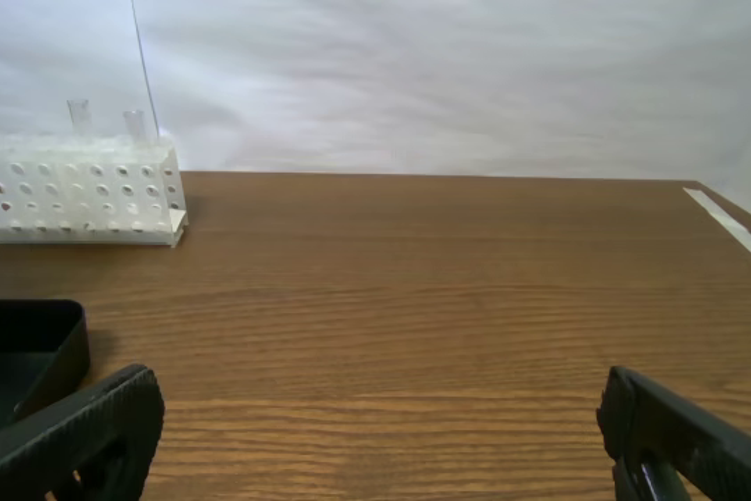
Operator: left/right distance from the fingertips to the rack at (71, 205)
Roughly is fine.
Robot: left by 31cm
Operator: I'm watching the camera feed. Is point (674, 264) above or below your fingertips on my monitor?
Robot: above
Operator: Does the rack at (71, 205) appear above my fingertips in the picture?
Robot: yes
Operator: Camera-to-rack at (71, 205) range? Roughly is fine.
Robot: about 42cm
